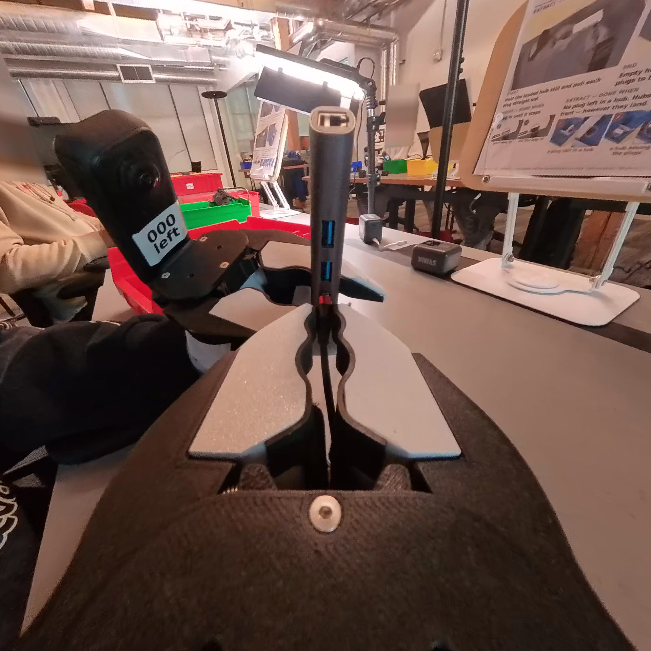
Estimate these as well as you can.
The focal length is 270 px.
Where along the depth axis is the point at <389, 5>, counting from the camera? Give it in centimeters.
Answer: 415 cm
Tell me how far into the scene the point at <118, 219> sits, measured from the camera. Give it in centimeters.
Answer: 15 cm
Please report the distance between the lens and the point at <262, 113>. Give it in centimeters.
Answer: 118 cm
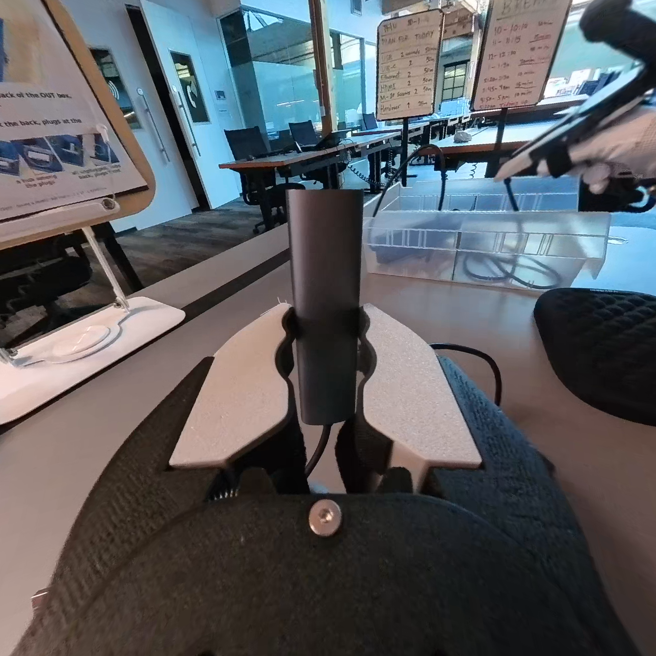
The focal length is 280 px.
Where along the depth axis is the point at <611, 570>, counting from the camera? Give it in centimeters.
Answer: 14 cm
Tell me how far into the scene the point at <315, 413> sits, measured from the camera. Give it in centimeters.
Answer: 14 cm
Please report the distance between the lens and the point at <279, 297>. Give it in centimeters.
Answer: 42 cm
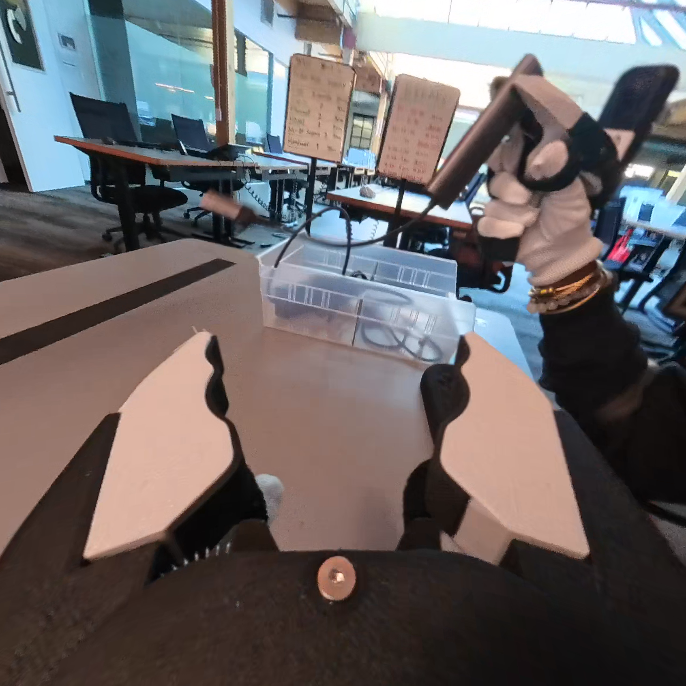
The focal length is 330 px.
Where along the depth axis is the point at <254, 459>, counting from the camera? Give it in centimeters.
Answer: 27 cm
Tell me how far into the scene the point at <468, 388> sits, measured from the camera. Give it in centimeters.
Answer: 9 cm
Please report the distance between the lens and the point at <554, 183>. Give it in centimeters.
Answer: 27 cm
